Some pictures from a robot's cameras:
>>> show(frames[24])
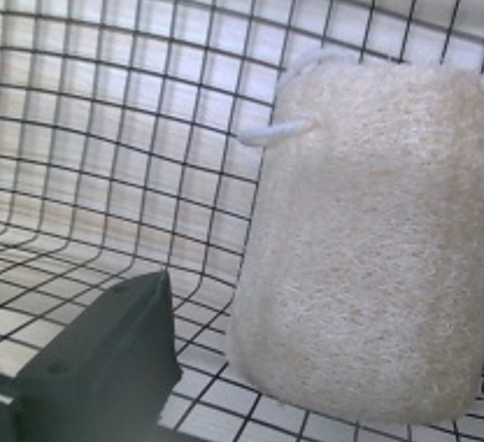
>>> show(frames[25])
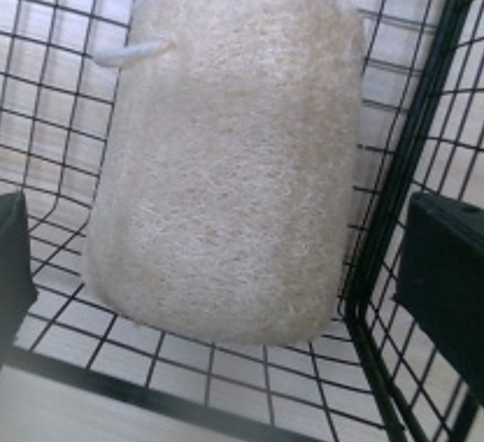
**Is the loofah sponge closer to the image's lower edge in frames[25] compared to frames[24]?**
No

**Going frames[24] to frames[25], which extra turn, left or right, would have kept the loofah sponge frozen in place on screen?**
Left

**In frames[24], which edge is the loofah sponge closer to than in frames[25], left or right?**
Right

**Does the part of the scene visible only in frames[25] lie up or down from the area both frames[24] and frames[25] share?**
Down

